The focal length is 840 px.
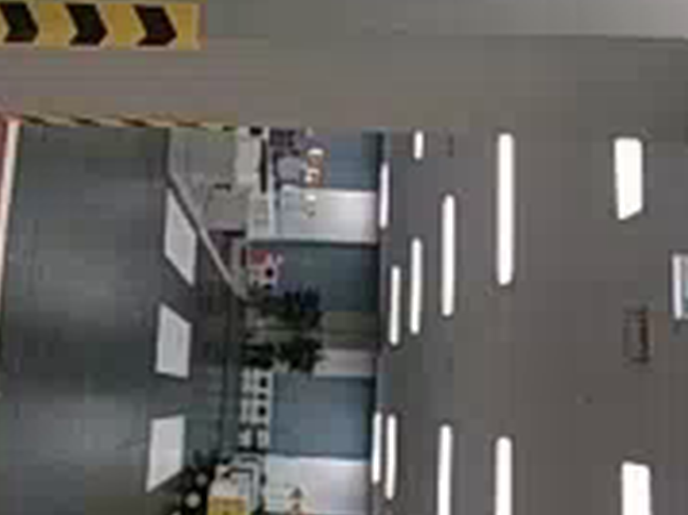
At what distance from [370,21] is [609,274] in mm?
2748

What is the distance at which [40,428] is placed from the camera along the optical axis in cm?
357.9

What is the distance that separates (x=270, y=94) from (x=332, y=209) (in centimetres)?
927.5

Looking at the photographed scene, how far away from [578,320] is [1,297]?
3.266 meters

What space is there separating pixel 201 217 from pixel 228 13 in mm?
6247

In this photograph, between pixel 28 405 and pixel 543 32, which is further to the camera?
pixel 28 405

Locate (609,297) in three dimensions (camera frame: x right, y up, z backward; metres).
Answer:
(1.341, -0.206, -4.498)

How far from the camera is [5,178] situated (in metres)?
2.969

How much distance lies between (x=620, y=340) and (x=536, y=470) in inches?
64.94

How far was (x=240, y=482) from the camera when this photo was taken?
28.907 ft

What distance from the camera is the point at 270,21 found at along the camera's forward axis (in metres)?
2.179

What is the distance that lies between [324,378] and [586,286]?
7.189 metres

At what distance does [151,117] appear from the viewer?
2.803 metres

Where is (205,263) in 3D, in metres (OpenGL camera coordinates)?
(-1.569, -0.063, -9.264)

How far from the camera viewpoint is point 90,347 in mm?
4411

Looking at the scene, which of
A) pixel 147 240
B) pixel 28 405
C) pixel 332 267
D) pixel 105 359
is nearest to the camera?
pixel 28 405

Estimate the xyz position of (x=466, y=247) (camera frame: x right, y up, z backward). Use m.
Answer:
(1.157, 0.096, -8.314)

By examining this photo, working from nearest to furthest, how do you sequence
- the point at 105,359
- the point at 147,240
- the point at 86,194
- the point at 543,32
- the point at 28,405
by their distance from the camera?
the point at 543,32 < the point at 28,405 < the point at 86,194 < the point at 105,359 < the point at 147,240

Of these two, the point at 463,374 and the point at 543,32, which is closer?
the point at 543,32

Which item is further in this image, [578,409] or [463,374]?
[463,374]

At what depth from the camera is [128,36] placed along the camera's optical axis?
2.195 m

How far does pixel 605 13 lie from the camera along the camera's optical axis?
2.214 metres

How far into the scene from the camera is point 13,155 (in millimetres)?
3043
